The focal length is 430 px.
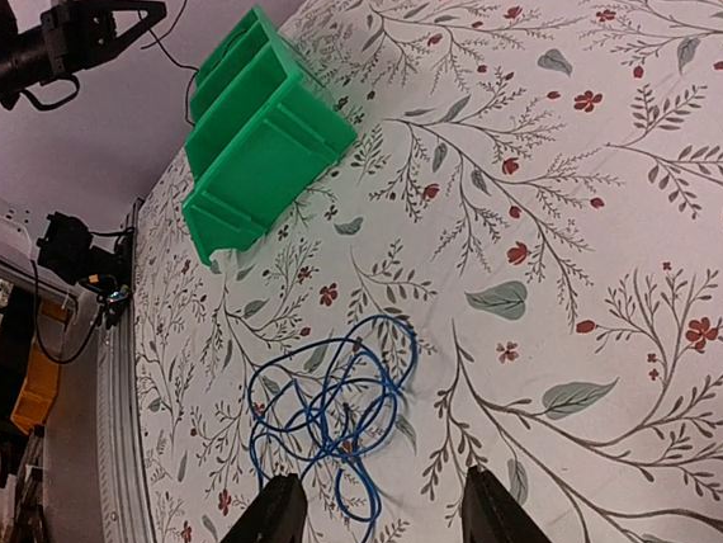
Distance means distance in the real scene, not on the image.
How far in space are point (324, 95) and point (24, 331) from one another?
0.84 meters

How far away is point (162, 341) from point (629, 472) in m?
0.44

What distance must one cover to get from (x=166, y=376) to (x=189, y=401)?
66 mm

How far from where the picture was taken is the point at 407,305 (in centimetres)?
23.6

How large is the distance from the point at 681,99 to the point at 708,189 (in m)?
0.06

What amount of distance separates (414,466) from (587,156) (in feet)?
0.58

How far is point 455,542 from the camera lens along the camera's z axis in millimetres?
162

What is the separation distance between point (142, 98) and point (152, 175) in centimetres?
16.1

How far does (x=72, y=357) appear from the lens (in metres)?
0.70

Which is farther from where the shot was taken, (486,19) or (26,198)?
(26,198)

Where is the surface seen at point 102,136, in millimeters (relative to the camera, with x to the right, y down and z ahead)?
(-491, -253, 690)

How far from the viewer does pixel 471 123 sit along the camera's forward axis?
0.26 m

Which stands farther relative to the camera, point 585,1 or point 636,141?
point 585,1

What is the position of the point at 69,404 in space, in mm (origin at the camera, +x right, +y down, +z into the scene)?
(-531, 239, 636)

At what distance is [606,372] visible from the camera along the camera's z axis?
0.15 metres

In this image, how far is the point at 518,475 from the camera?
0.523 ft

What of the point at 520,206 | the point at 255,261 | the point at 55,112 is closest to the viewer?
the point at 520,206

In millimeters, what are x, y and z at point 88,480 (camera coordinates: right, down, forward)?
(-372, 281, 458)

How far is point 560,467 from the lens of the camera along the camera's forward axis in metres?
0.15

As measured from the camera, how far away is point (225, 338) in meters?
0.35

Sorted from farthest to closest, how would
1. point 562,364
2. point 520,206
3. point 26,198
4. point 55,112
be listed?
1. point 26,198
2. point 55,112
3. point 520,206
4. point 562,364

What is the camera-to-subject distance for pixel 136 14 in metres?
0.59

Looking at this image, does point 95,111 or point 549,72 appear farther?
point 95,111
